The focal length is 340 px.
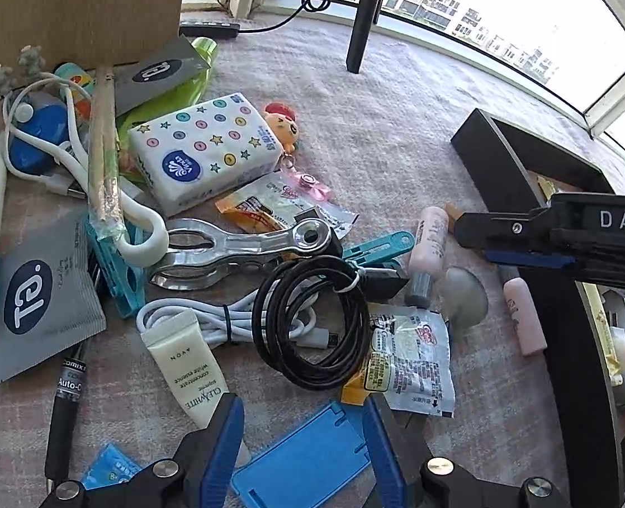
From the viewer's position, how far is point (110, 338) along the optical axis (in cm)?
13.0

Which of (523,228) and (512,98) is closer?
(523,228)

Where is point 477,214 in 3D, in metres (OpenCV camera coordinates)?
(0.080, -0.022, 0.155)

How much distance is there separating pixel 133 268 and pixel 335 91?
0.734 feet

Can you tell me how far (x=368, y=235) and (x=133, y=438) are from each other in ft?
0.54

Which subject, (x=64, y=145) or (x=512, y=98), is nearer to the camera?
(x=64, y=145)

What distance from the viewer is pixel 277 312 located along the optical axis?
0.13 m

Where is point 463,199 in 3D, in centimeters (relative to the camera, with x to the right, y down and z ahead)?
(11.9, -4.7, 25.5)

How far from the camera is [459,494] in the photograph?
58mm

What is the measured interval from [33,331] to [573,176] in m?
0.56

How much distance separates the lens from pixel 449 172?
0.27 meters

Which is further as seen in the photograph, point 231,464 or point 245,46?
point 245,46

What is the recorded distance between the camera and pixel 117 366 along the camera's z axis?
0.12 meters

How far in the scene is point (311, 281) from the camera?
0.484 feet

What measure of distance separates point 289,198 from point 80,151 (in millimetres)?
119

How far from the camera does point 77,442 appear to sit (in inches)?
4.06

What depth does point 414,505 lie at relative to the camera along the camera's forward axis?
0.06 metres

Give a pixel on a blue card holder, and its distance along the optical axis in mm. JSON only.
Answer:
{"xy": [305, 472], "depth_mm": 122}
